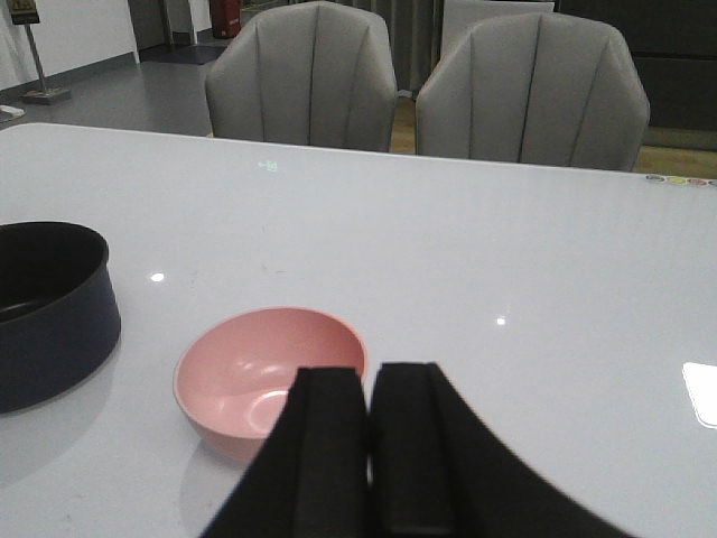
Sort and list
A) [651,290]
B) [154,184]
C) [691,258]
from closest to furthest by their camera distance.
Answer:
[651,290]
[691,258]
[154,184]

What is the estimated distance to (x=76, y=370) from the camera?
0.446 m

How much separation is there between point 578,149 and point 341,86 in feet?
1.874

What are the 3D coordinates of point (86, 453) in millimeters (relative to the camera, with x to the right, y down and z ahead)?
(-192, 141, 399)

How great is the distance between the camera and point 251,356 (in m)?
0.437

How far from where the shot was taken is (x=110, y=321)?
47.8cm

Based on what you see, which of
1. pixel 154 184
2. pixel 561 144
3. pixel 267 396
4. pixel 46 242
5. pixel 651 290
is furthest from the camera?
pixel 561 144

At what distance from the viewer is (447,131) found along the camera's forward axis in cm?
123.8

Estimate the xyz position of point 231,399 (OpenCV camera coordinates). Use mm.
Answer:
(-94, 109, 419)

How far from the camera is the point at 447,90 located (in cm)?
121.0

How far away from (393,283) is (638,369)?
23.8 centimetres

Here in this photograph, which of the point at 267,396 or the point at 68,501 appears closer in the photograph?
the point at 68,501

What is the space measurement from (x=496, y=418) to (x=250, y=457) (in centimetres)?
18.9

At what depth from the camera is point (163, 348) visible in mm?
496

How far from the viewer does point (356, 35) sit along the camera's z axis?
4.312 feet

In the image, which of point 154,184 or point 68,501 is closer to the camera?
point 68,501

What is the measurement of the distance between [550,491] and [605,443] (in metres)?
0.381

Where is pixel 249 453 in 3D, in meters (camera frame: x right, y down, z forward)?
(-0.067, 0.124, 0.350)

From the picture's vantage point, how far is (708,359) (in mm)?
483

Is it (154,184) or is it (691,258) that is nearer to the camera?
(691,258)

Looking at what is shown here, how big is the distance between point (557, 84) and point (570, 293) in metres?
0.790

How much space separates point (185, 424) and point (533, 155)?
3.503ft

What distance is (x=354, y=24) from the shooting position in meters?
1.323
